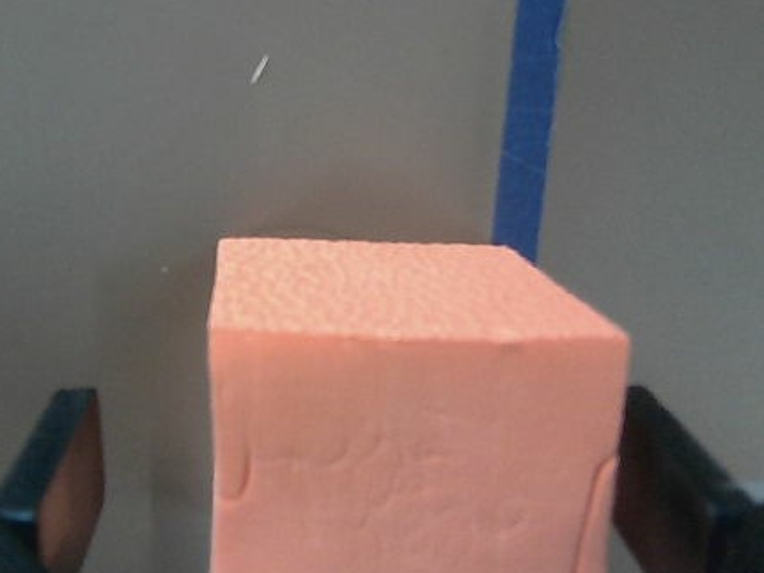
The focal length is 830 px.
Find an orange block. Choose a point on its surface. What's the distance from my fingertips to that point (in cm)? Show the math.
Where the fingertips would meet: pixel (347, 413), depth ≈ 15.9 cm
Orange block: pixel (420, 396), depth ≈ 11.3 cm
Ahead = object depth - fingertip depth = 11.3 - 15.9 = -4.6 cm
Right of the fingertips ≈ 0.7 cm
Down from the fingertips ≈ -1.4 cm
Distance = √(ahead² + right² + down²) = √((-4.6)² + 0.7² + (-1.4)²) = 4.9 cm
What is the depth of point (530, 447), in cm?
11.4
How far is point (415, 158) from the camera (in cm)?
16.8
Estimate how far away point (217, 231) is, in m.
0.168
